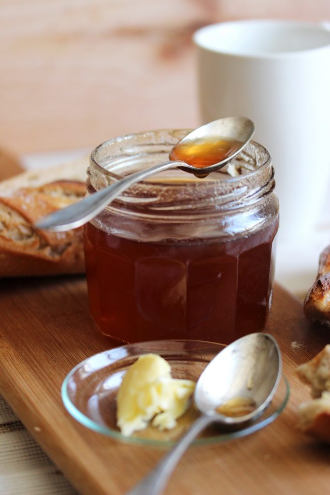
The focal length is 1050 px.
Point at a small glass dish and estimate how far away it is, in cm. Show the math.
Position in the image: (108, 375)
Edge pixels: (63, 385), (287, 399)
Span in the image = √((287 - 63)² + (399 - 385)²) = 224 px
Real span ≈ 9.0 cm
Depth = focal length · real span / span in the image = 1050 · 9.0 / 224 = 42.2 cm
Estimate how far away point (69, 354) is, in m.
0.46
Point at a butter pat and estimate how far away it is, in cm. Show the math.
Position in the image: (151, 395)
Edge pixels: (121, 432), (170, 367)
Span in the image = √((170 - 121)² + (432 - 367)²) = 81 px
Real span ≈ 3.1 cm
Depth = focal length · real span / span in the image = 1050 · 3.1 / 81 = 40.2 cm
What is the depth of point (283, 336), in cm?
47.8
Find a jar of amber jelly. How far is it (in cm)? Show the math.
Position in the image: (180, 245)
Edge pixels: (162, 130), (196, 338)
Span in the image = √((196 - 162)² + (338 - 130)²) = 211 px
Real span ≈ 9.0 cm
Depth = focal length · real span / span in the image = 1050 · 9.0 / 211 = 44.8 cm
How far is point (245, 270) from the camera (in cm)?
45.2
